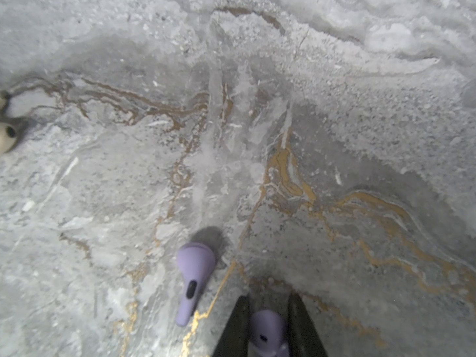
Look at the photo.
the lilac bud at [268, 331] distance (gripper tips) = 1.0 cm
